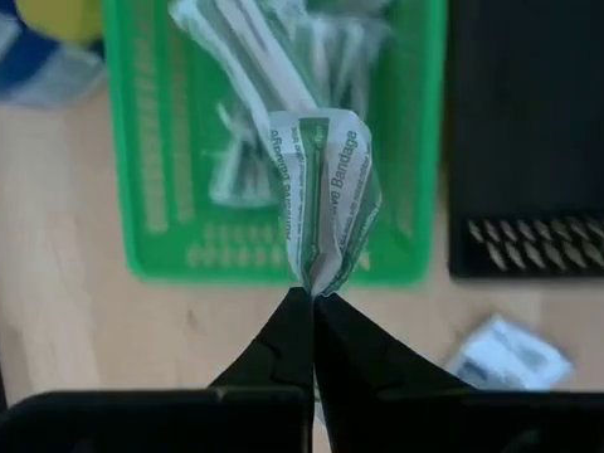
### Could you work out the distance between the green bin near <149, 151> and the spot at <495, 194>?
About 15.1 cm.

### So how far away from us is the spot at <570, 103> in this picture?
About 18.1 cm.

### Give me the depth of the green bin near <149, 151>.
Roughly 15.4 cm.

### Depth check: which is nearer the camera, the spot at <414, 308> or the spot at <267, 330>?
Pretty sure it's the spot at <267, 330>.

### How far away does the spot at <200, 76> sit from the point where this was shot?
The camera is 18.6 cm from the spot at <200, 76>.

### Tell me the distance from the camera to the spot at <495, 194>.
I'd say 19.0 cm.

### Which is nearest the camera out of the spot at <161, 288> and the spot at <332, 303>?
The spot at <332, 303>, by the look of it.

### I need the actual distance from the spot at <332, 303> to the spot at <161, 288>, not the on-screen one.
14.5 cm

